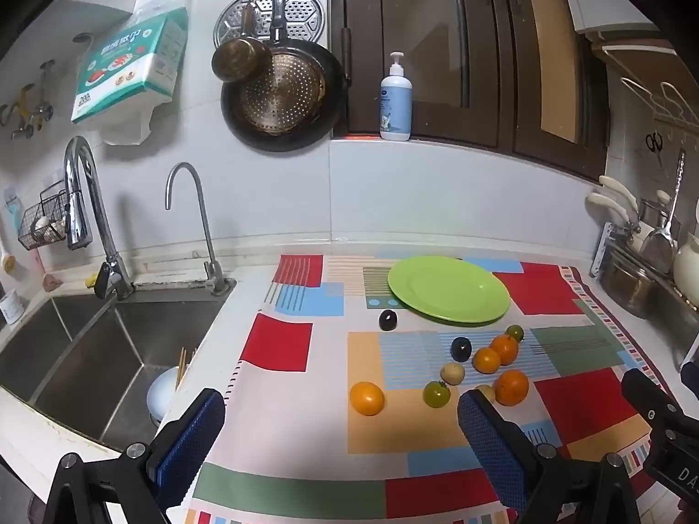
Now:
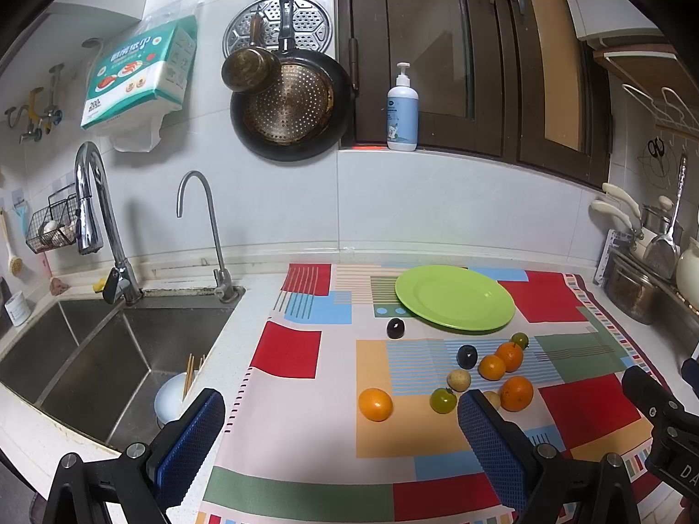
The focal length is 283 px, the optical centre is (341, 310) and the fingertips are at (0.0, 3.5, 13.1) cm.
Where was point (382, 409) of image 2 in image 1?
[373, 403]
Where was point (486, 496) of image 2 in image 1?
[482, 492]
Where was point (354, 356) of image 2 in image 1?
[345, 348]
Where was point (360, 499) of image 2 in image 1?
[352, 496]
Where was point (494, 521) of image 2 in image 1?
[489, 518]
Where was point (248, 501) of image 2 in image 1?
[237, 497]
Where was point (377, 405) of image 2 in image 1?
[368, 399]
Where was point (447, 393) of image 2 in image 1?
[440, 387]
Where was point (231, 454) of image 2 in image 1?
[221, 450]
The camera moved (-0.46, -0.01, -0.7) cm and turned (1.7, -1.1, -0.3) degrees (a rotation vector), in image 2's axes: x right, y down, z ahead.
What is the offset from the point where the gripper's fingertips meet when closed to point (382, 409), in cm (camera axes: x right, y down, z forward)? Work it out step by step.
Same point in image 1: (373, 403)
Lens distortion: small
Corrected for the turn = (373, 403) rotated by (-1.7, 1.1, 0.3) degrees = (378, 413)
Shift in x = 378 - 382 = -4 px, too small to triangulate
Depth by eye ≈ 26.5 cm
Right of the camera ≈ 4.1 cm
Down from the camera ≈ 9.7 cm
Offset = (right, down, depth) - fingertips = (4.1, 9.7, 26.5) - (0.0, 3.5, 13.1) = (4.1, 6.2, 13.4) cm
Would the fingertips close on that exact spot? no
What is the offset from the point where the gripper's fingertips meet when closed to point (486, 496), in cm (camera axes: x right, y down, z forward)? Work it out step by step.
Same point in image 1: (482, 492)
Lens distortion: too large to triangulate
Depth by eye ≈ 19.1 cm
Right of the camera ≈ 13.3 cm
Down from the camera ≈ 17.0 cm
Offset = (right, down, depth) - fingertips = (13.3, 17.0, 19.1) - (0.0, 3.5, 13.1) = (13.3, 13.5, 6.0) cm
Would the fingertips close on that exact spot? no
